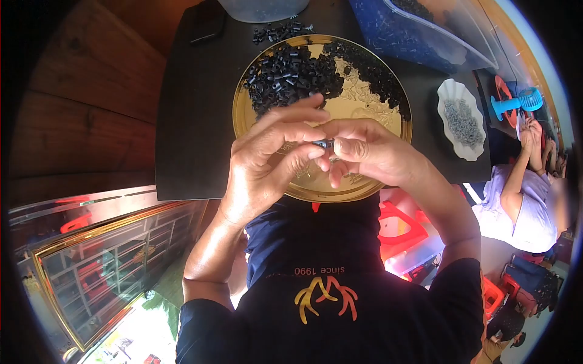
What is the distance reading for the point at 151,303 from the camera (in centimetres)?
56.7

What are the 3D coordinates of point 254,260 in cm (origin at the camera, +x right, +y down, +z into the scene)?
(-9.3, 16.6, 40.5)

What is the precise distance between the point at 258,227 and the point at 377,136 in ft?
1.217

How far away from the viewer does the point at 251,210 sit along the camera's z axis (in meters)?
0.192

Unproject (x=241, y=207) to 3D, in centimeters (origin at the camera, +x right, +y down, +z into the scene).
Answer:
(-5.5, 1.9, 19.1)

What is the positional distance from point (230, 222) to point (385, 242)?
579 mm

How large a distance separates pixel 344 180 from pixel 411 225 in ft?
1.925

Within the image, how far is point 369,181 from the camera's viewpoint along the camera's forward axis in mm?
287

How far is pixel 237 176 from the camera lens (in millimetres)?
166

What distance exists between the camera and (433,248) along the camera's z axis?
53.6 centimetres

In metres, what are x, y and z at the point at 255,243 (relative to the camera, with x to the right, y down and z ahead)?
(-0.099, 0.137, 0.455)

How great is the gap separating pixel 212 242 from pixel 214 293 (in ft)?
0.339

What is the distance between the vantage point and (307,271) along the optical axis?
0.928 feet

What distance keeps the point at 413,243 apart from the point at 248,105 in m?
0.698

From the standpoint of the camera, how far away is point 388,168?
183 millimetres

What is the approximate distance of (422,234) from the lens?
0.580m

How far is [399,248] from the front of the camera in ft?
1.935

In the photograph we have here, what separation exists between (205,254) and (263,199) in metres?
0.154
